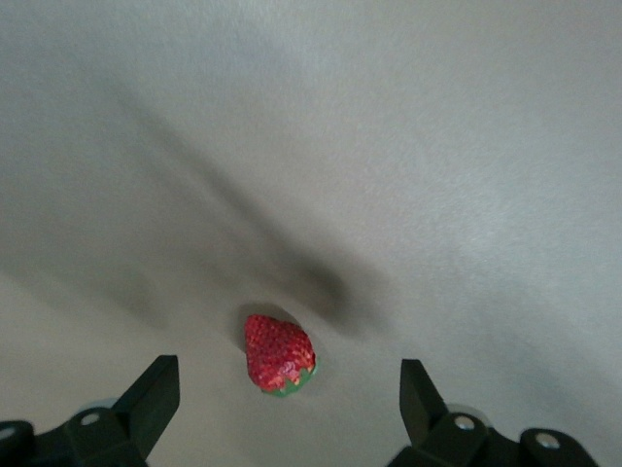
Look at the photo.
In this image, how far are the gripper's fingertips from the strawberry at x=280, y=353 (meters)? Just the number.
0.012

